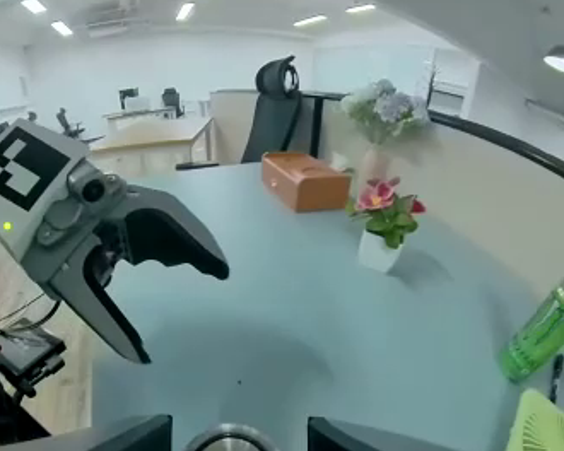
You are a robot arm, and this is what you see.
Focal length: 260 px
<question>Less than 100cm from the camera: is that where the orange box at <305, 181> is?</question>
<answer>Yep.</answer>
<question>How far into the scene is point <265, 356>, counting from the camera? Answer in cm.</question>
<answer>27.9cm from the camera.</answer>
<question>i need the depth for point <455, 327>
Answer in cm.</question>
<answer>35.9cm.</answer>
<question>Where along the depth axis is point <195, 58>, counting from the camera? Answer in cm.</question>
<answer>I'd say 497.3cm.</answer>
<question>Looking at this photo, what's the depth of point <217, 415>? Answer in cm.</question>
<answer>It's roughly 20.6cm from the lens.</answer>
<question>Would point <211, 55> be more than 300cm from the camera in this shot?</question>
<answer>Yep.</answer>
